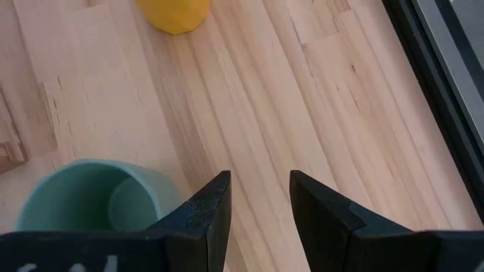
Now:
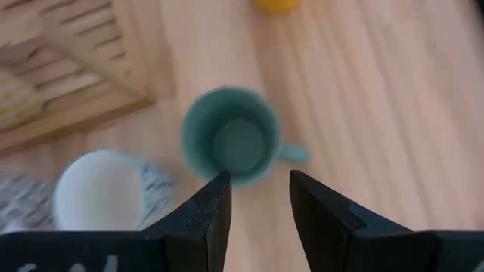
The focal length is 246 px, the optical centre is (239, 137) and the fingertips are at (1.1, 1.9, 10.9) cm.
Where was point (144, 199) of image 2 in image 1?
out of view
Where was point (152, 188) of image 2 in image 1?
out of view
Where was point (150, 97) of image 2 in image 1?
[16, 156]
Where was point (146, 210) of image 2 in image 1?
out of view
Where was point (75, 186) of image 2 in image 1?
out of view
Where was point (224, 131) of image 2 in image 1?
[115, 196]
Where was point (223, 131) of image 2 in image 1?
[115, 197]
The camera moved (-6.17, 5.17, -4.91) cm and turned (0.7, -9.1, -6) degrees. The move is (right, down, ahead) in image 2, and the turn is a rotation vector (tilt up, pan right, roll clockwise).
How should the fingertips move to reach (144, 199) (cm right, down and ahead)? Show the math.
In image 1: out of view, so can't triangulate
Estimated depth ≈ 20.8 cm
Right of the camera = (x - centre x) · depth / focal length = (144 - 239) · 20.8 / 246 = -8.0 cm
Down from the camera = (y - centre y) · depth / focal length = (199 - 137) · 20.8 / 246 = 5.2 cm
Offset = (right, down, depth) - fingertips = (-8.0, 5.2, 20.8) - (1.1, 1.9, 10.9) = (-9.1, 3.3, 9.9) cm
Between the fingers? no
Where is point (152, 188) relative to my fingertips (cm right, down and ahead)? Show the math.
In image 1: out of view, so can't triangulate
Estimated depth ≈ 21.8 cm
Right of the camera = (x - centre x) · depth / focal length = (152 - 239) · 21.8 / 246 = -7.7 cm
Down from the camera = (y - centre y) · depth / focal length = (188 - 137) · 21.8 / 246 = 4.5 cm
Offset = (right, down, depth) - fingertips = (-7.7, 4.5, 21.8) - (1.1, 1.9, 10.9) = (-8.8, 2.6, 10.9) cm
Between the fingers? no
